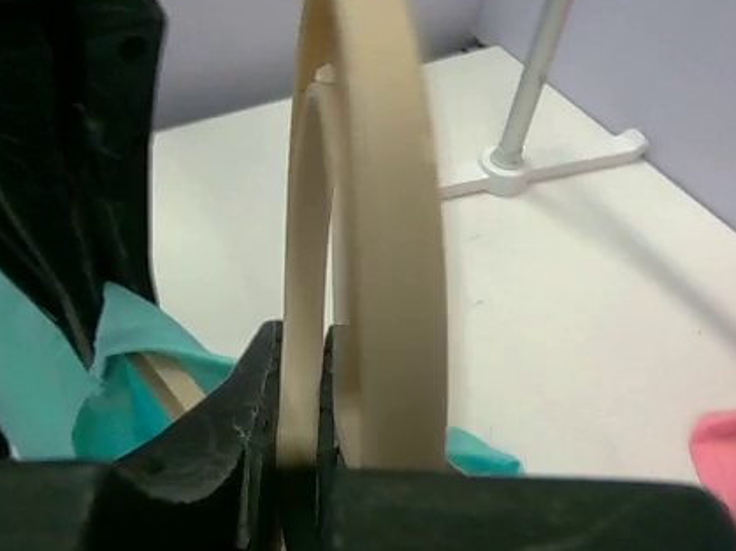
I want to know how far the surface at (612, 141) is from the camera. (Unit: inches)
31.9 inches

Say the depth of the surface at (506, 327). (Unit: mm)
637 millimetres

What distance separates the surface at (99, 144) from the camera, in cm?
17.9 centimetres

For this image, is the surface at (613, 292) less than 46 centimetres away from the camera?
nope

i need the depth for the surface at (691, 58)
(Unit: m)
0.732 metres

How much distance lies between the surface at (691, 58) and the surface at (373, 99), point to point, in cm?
77.6 centimetres

